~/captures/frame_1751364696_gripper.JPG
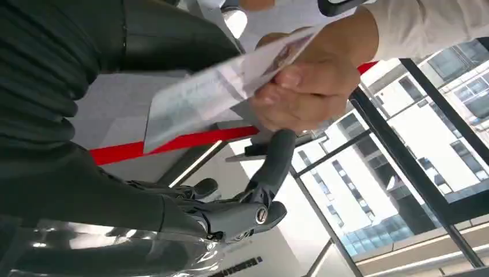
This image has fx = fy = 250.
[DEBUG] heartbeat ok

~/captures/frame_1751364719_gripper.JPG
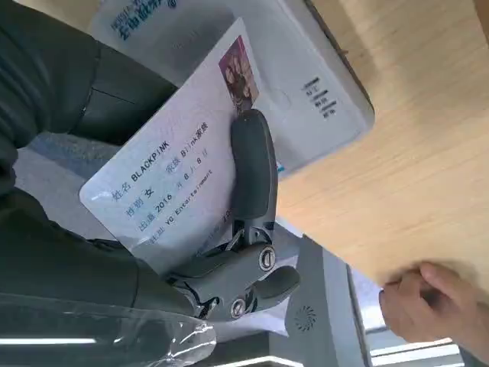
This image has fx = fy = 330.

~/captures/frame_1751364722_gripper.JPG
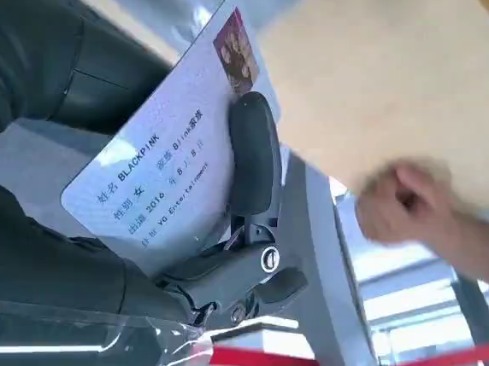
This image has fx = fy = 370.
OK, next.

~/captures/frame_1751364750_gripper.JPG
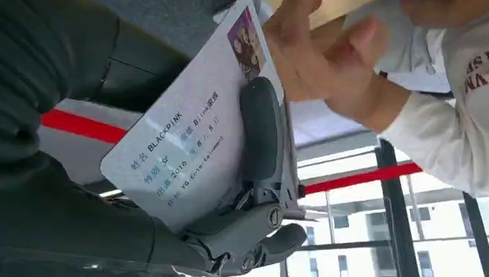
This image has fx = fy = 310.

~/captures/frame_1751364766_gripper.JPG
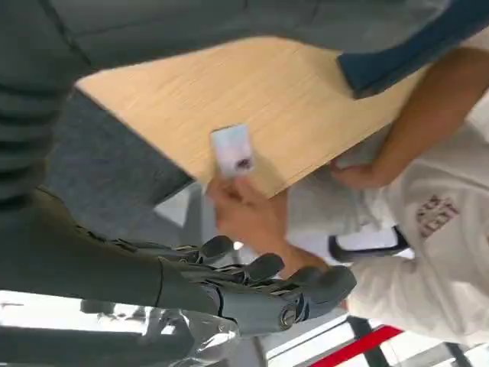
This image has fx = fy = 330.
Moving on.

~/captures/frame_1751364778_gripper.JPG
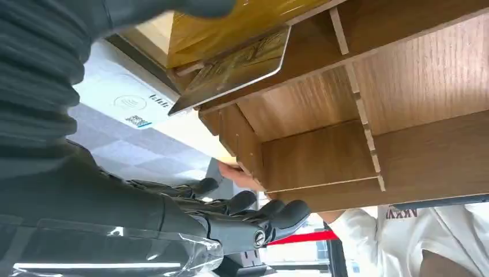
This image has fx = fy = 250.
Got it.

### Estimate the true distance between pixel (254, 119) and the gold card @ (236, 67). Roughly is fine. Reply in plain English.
Roughly 122 mm.

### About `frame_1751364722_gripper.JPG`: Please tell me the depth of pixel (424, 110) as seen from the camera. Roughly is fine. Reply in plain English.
319 mm from the camera.

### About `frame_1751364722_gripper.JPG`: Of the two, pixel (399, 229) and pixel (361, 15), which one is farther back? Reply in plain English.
Pixel (399, 229) is the farther one.

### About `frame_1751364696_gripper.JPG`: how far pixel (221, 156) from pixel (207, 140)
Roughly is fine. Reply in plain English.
Roughly 1967 mm in a straight line.

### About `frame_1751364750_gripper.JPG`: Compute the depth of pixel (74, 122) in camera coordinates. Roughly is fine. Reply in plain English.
It's roughly 816 mm from the lens.

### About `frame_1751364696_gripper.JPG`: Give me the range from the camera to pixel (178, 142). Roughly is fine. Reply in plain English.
It's about 934 mm away.

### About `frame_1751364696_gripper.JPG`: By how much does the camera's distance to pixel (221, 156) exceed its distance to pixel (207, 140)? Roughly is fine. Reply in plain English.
My estimate is 1953 mm.

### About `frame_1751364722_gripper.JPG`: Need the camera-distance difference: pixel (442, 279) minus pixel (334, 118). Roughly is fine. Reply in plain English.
Pixel (442, 279) sits 2737 mm further back.

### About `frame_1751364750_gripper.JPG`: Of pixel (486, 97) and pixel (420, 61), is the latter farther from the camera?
Yep.

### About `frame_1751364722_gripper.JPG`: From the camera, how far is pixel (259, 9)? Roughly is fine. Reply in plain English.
Roughly 195 mm from the viewpoint.

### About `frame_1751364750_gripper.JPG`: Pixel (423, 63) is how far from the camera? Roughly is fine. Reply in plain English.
About 882 mm from the camera.

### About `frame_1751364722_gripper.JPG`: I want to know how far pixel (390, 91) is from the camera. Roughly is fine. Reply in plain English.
Roughly 297 mm.

